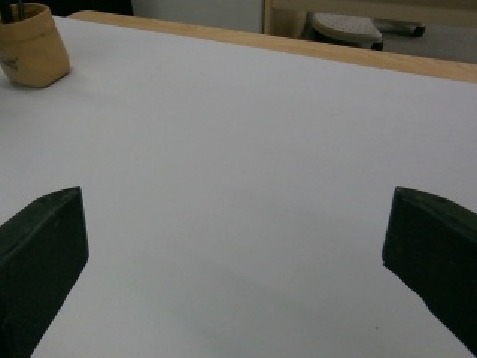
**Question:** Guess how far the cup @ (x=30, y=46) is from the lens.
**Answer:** 0.367m

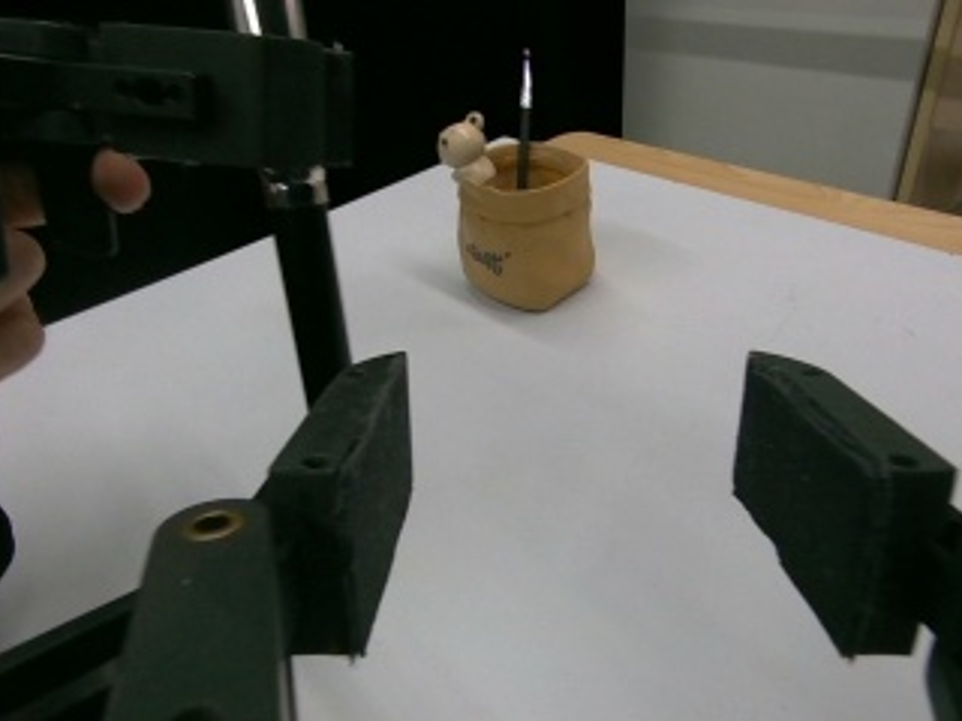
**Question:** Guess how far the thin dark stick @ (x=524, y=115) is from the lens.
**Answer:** 0.393m

